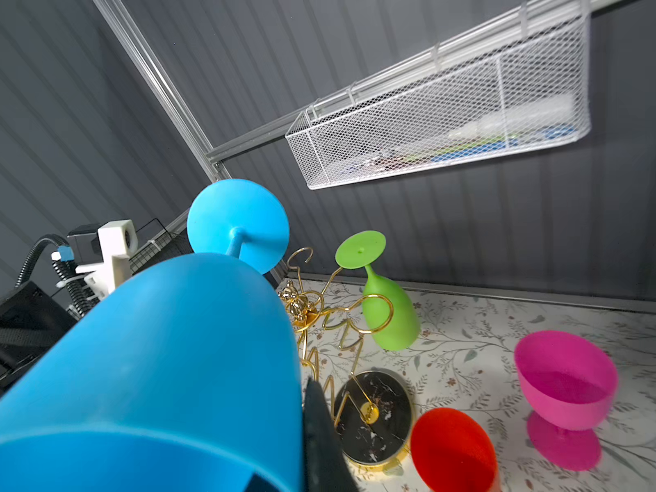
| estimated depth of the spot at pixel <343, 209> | 0.724 m |
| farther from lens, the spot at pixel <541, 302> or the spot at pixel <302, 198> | the spot at pixel <302, 198> |
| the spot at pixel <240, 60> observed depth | 0.576 m |
